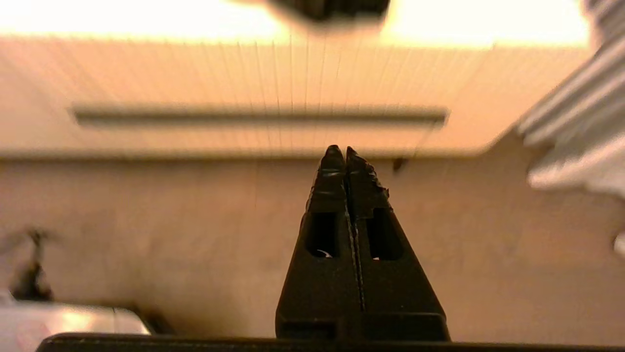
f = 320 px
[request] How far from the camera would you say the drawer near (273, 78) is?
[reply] Its depth is about 430 mm.
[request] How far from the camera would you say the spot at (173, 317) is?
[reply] Its depth is about 626 mm.
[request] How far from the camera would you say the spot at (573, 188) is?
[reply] Its depth is about 753 mm.
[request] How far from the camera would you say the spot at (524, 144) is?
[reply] Its depth is about 806 mm.
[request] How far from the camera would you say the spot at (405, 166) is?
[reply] Its depth is about 770 mm.
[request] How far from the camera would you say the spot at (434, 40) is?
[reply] Its depth is about 376 mm.
